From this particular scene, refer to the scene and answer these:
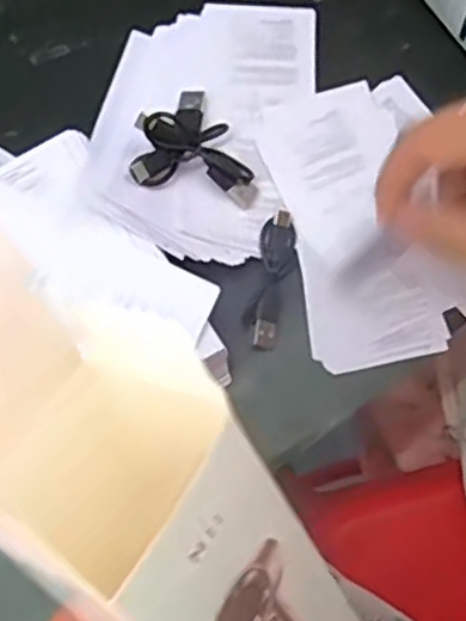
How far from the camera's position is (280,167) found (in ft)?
1.222

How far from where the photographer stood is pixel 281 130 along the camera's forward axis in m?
0.378

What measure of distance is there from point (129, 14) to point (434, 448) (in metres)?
0.450

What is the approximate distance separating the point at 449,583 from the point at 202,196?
1.268 feet

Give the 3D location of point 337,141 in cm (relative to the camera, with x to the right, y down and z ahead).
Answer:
(5.2, -8.3, 37.6)

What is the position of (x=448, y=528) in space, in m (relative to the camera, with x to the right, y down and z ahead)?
(0.174, 0.176, 0.604)

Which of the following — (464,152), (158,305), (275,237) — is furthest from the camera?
(275,237)

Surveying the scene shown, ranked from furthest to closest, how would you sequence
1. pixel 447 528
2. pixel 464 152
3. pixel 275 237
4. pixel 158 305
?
pixel 447 528
pixel 275 237
pixel 158 305
pixel 464 152

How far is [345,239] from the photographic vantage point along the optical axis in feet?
1.190

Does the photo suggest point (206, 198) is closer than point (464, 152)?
No

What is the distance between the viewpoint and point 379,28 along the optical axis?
0.399 metres

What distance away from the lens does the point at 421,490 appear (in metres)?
0.638

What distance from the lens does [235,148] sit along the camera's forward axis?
37.3 cm

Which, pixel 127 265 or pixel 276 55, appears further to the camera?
pixel 276 55

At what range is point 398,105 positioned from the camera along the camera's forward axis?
1.249 feet

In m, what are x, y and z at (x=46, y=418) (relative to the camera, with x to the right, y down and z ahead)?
(-0.050, 0.029, 0.209)

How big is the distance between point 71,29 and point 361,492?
0.456m

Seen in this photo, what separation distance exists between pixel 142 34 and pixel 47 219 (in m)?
0.119

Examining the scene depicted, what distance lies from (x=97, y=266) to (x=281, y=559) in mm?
150

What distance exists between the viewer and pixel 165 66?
38.0cm

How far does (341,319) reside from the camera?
357 mm

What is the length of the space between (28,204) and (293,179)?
12.4 centimetres
